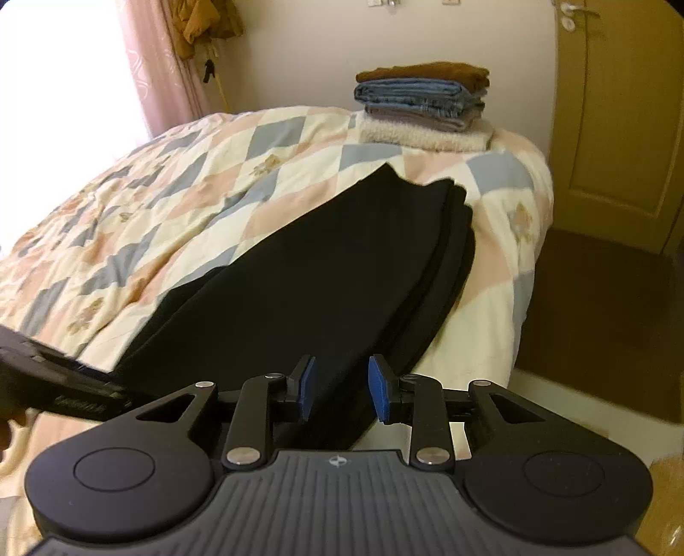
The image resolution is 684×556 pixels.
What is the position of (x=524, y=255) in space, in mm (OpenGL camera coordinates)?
(228, 46, -351)

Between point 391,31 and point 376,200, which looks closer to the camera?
point 376,200

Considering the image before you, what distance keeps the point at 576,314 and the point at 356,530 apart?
1.215m

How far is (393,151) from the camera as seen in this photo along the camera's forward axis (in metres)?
0.588

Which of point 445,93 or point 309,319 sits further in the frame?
point 445,93

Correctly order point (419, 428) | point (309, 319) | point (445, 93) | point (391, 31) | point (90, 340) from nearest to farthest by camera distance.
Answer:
point (419, 428), point (309, 319), point (90, 340), point (445, 93), point (391, 31)

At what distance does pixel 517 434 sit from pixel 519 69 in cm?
166.7

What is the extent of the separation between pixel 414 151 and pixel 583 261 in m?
1.037

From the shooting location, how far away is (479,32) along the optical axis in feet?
3.356

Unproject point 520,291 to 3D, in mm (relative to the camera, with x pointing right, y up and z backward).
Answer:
(194, 2, -310)

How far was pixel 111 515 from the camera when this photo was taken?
33 millimetres

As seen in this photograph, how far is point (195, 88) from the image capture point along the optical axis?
1638 millimetres

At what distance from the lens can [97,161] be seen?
1.342m

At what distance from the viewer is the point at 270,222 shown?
0.439 meters

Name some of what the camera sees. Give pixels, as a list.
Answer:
- yellow door (620, 120)

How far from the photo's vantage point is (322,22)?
132.7cm

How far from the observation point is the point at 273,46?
61.11 inches

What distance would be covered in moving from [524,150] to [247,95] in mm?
2060
